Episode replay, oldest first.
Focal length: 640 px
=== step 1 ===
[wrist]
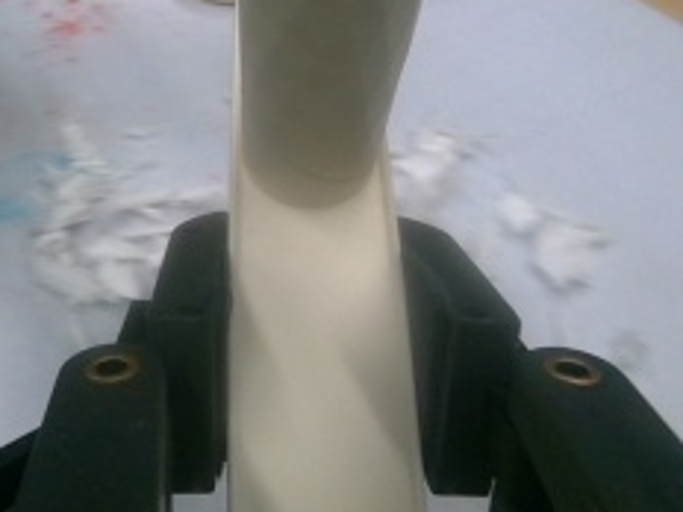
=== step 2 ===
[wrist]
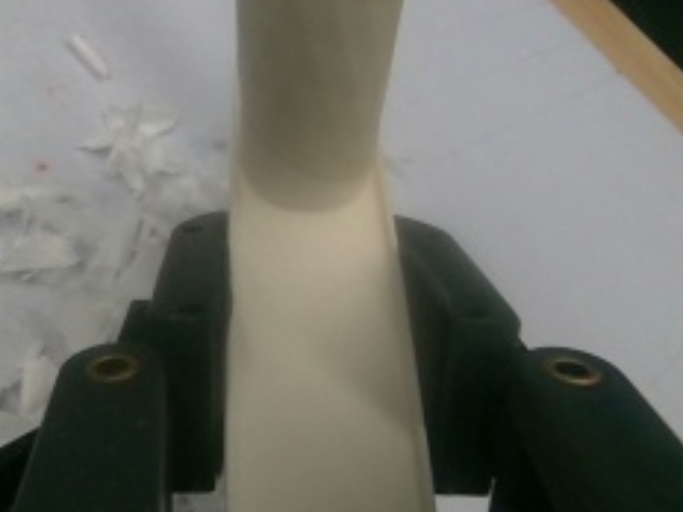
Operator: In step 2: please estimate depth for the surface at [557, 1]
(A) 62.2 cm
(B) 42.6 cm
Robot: (B) 42.6 cm
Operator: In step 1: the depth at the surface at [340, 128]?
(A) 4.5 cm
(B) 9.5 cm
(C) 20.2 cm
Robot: (B) 9.5 cm
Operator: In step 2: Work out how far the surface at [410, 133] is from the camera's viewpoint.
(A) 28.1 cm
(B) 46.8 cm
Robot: (A) 28.1 cm
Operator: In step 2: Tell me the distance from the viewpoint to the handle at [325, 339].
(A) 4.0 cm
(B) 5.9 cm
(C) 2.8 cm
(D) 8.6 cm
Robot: (D) 8.6 cm
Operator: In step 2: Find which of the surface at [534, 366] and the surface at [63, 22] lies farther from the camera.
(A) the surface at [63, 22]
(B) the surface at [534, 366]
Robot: (A) the surface at [63, 22]
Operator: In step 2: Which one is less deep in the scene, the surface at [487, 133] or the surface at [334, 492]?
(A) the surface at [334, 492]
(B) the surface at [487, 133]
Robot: (A) the surface at [334, 492]
